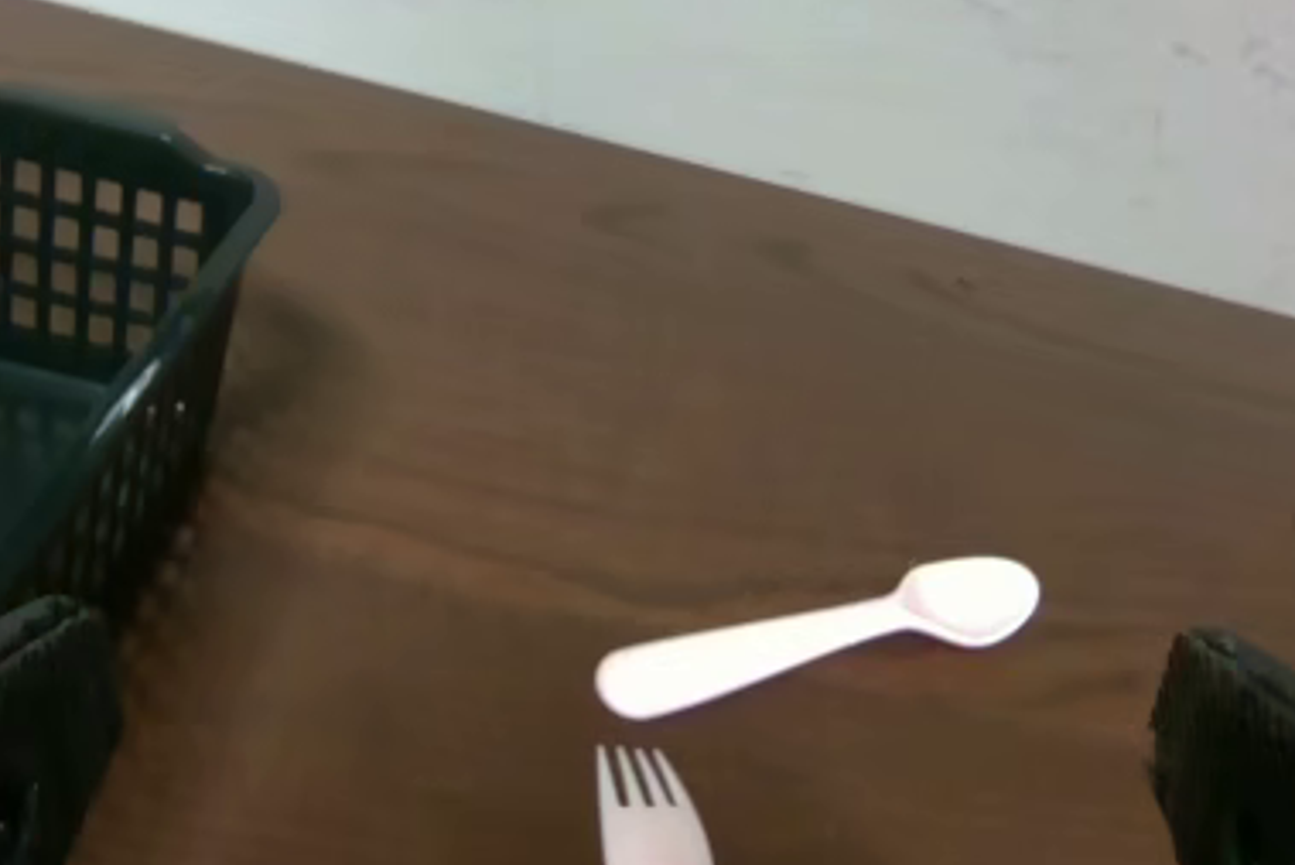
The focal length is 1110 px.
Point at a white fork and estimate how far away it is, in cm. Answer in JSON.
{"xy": [671, 853], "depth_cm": 25.7}
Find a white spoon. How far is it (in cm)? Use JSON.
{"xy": [965, 596], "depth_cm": 35.8}
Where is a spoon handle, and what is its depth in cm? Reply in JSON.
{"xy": [671, 675], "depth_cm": 31.0}
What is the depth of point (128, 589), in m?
0.290
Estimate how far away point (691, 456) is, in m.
0.398
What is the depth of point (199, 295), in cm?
27.4
